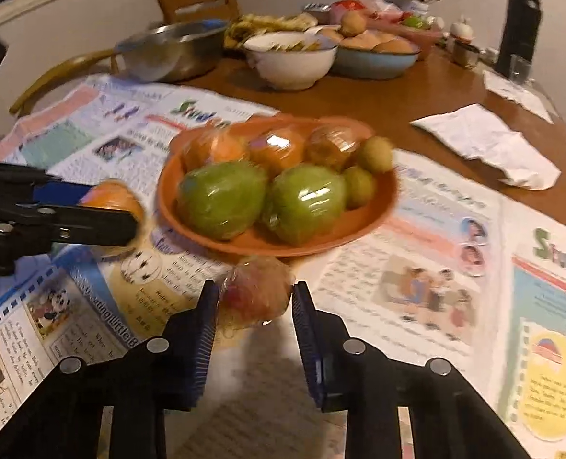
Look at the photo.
How far is point [267, 357] away from point [123, 84]?
[A] 850 mm
[B] 1619 mm
[C] 446 mm
[D] 3085 mm
C
What's the depth to point [444, 177]?
[A] 113 mm
[B] 226 mm
B
Could you estimate how far point [267, 357] is from the camera?
[A] 91 mm
[B] 193 mm
[C] 281 mm
[D] 133 mm
D
What's the range from the camera to point [123, 84]?
[A] 778 mm
[B] 1629 mm
[C] 372 mm
C
Ranking point [101, 221] and point [62, 250] by distance from the camera, which comes out farther?
[A] point [62, 250]
[B] point [101, 221]
A
From the camera, how far is point [164, 234]?
[A] 340 mm
[B] 182 mm
B
Guess how far point [449, 118] is from the lens.
[A] 198 mm
[B] 301 mm
B
